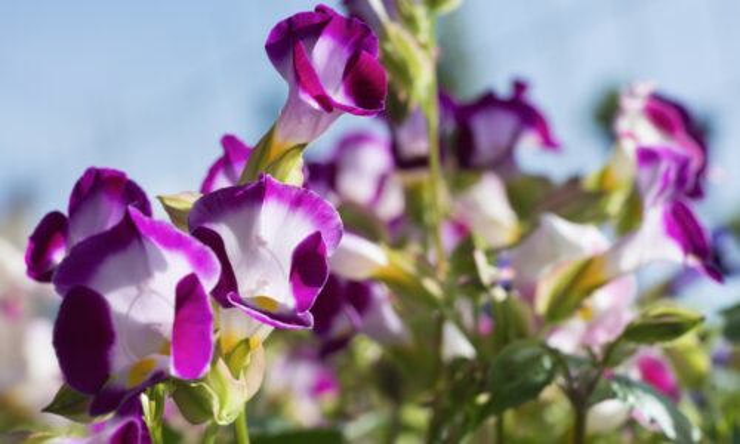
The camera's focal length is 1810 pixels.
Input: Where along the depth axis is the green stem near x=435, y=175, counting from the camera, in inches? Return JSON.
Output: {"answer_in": 12.9}
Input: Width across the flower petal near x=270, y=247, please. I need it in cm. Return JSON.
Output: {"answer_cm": 2.0}
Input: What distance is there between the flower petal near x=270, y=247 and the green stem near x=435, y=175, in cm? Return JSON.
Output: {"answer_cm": 10.0}
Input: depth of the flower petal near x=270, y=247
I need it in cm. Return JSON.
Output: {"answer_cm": 23.3}
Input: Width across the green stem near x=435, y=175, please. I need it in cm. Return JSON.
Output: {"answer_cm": 0.2}
